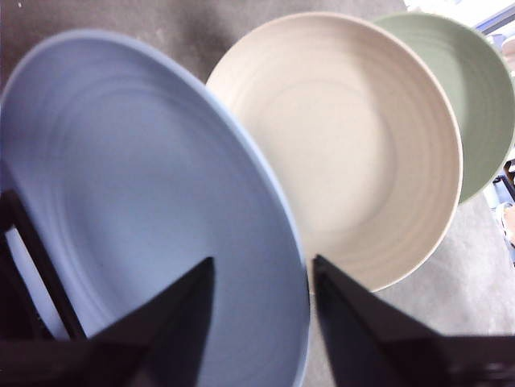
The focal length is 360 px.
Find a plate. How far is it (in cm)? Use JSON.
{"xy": [351, 121], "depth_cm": 24.1}
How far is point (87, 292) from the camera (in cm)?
20.7
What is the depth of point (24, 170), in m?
0.178
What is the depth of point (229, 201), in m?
0.139
